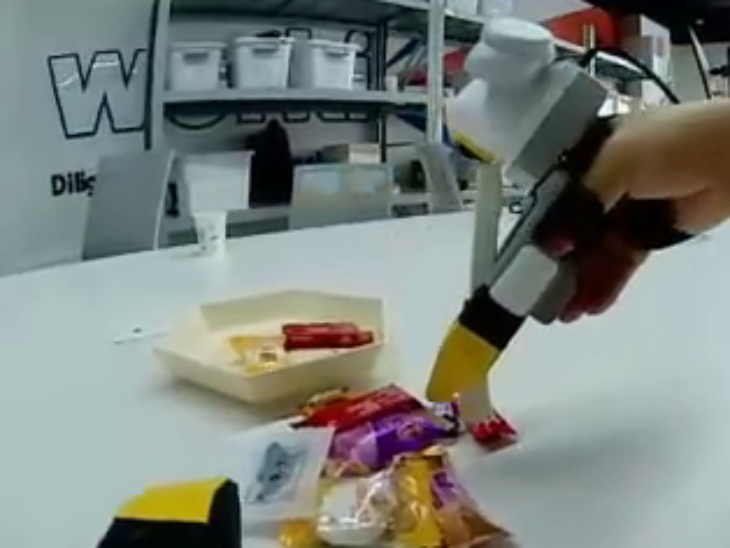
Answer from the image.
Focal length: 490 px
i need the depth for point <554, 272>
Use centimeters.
21.4 centimeters

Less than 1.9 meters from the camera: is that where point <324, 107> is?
No

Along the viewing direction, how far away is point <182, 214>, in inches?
89.1 inches

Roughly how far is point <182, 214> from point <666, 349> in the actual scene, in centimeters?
224.4 centimeters

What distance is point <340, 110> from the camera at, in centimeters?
289.5 centimeters

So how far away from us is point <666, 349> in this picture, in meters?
0.373 meters

